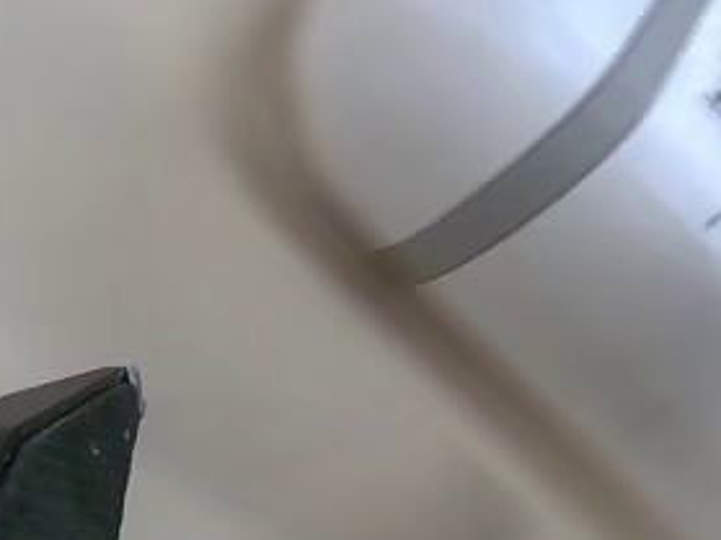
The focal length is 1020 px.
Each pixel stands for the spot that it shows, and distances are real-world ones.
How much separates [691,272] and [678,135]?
0.02 m

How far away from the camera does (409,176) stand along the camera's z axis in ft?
0.38

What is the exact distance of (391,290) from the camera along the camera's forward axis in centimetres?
13.7

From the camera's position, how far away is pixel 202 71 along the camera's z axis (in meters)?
0.13

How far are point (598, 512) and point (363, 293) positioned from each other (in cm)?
4.5

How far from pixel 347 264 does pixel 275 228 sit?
0.01 meters

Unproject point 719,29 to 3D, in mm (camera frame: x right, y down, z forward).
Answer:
(41, -27, 116)

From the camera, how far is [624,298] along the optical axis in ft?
0.39

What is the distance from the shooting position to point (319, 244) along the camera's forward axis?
0.438ft

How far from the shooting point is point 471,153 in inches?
4.59

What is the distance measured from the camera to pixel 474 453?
13.2cm

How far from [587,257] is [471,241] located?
0.01 meters

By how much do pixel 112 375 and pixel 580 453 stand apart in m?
0.07

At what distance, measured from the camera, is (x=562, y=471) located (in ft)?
0.46

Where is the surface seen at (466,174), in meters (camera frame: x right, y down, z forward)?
(0.012, -0.011, 0.117)

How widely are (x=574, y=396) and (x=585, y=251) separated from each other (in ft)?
0.06

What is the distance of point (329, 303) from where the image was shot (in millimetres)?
130

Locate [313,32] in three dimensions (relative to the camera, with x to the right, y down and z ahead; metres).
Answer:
(-0.005, -0.026, 0.114)
